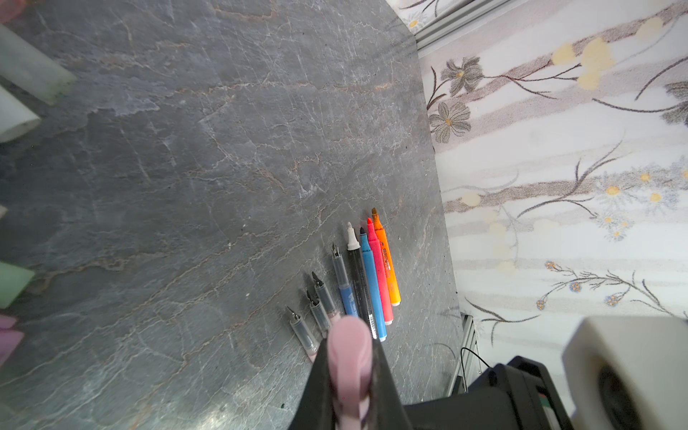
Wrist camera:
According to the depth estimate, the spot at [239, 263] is 16 centimeters from the camera.
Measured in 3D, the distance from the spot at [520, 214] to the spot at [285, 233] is 61 centimeters.
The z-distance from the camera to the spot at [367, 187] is 30 centimeters.
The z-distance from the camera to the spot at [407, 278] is 37 centimeters.
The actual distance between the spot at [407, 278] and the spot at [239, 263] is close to 27 centimeters.
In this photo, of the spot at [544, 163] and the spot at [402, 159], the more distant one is the spot at [544, 163].
